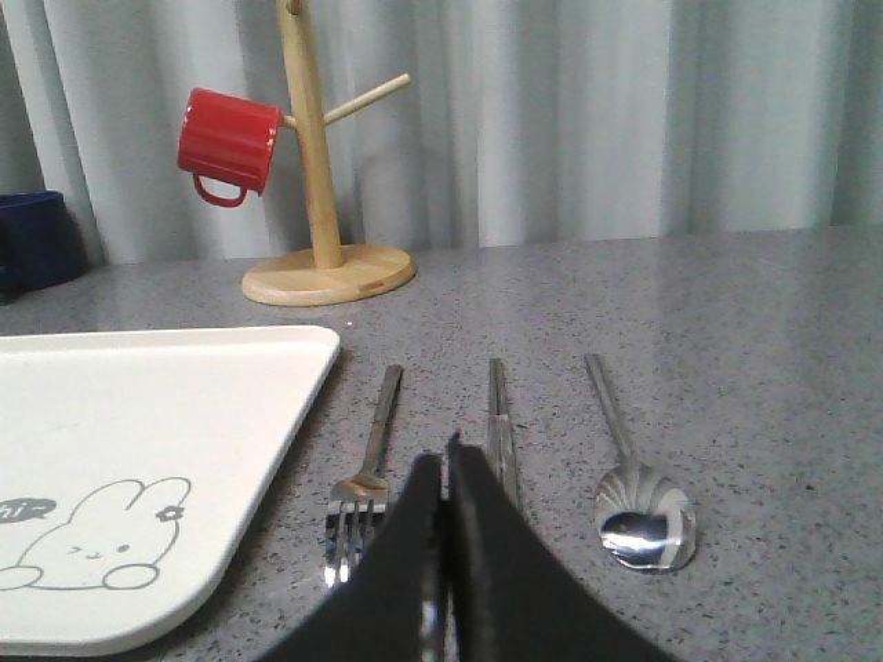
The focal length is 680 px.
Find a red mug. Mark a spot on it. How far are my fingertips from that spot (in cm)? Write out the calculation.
Where the fingertips would meet: at (454, 501), depth ~ 11.7 cm
Red mug: at (228, 131), depth ~ 50.8 cm
Forward = object depth - fingertip depth = 50.8 - 11.7 = 39.1 cm
Right of the fingertips ~ -15.8 cm
Down from the fingertips ~ -16.8 cm
Distance = sqrt(forward**2 + right**2 + down**2) = sqrt(39.1**2 + (-15.8)**2 + (-16.8)**2) = 45.4 cm
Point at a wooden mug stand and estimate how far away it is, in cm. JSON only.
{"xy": [329, 272], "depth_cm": 58.1}
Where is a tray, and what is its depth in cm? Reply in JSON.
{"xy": [145, 440], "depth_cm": 35.2}
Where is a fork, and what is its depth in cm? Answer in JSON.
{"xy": [360, 497], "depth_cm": 26.5}
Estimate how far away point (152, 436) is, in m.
0.356
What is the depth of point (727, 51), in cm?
60.8
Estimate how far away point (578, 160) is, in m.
0.649
